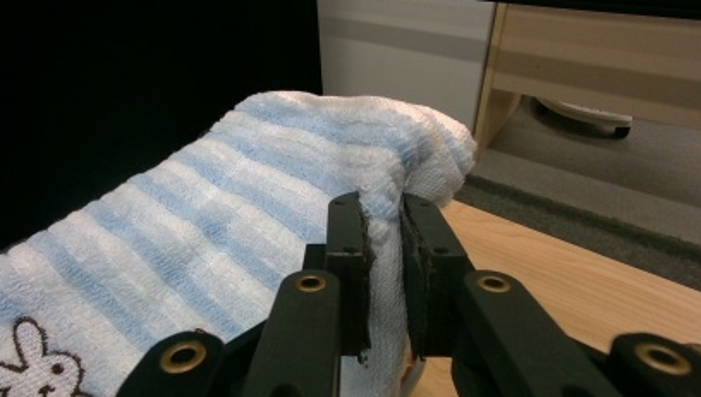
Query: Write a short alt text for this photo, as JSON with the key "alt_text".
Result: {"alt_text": "A black robot gripper holding a blue and white striped towel with a bunny design above a wooden surface"}
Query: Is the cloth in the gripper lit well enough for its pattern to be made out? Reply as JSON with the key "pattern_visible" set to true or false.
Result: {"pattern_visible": true}
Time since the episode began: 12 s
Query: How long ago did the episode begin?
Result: 12 s
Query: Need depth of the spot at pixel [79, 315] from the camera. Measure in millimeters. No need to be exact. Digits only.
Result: 89
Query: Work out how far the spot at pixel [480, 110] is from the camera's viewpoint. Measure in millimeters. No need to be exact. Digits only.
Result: 1353
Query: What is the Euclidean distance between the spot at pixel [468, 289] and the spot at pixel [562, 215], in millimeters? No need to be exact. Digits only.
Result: 1370
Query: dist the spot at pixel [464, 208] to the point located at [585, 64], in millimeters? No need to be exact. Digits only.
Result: 957
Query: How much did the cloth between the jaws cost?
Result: Can't tell from the photo.
